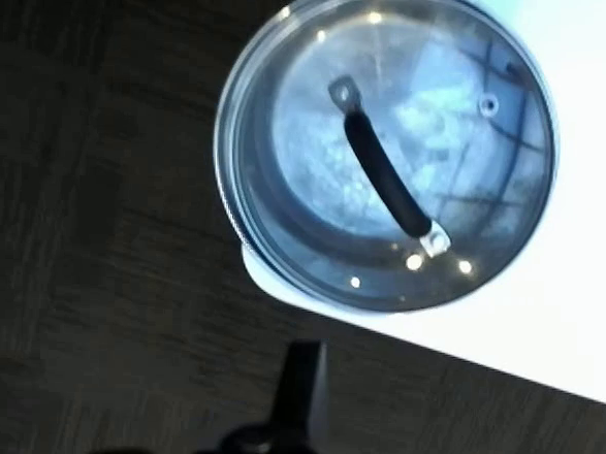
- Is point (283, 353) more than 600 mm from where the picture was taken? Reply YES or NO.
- YES
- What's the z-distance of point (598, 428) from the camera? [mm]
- about 1262 mm
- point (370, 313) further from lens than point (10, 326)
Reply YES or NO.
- NO
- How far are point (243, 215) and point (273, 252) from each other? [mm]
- about 34 mm
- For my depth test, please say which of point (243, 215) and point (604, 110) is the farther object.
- point (604, 110)
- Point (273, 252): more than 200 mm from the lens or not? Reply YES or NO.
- YES
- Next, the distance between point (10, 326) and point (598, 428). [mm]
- about 978 mm
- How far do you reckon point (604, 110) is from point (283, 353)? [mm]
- about 798 mm
